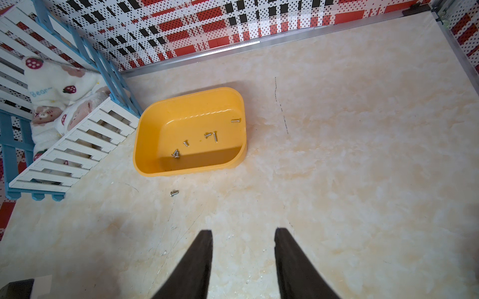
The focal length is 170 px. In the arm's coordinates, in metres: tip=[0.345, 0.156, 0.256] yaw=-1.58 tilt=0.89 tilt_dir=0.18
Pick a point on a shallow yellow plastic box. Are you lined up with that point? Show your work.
Shallow yellow plastic box: pixel (177, 120)
Where the gripper would land if it went straight down: (271, 231)
Offset right in the image ≈ -0.222 m
Offset up in the image ≈ 0.241 m
Image right, in the arm's axes = (cos(yaw), sin(yaw)) = (cos(-1.58), sin(-1.58)) = (-0.009, -1.000)
Image up, in the arm's axes = (-sin(yaw), cos(yaw)) = (1.000, -0.009)
Move = offset right × image right + offset up × image up = -0.222 × (-0.009, -1.000) + 0.241 × (1.000, -0.009) = (0.243, 0.220) m
Target = tip + move = (0.345, 0.156) + (0.243, 0.220) = (0.588, 0.376) m
Distance to move = √(0.243² + 0.220²) = 0.328 m
Lined up (within 0.02 m)? 0.328 ≥ 0.02, so no
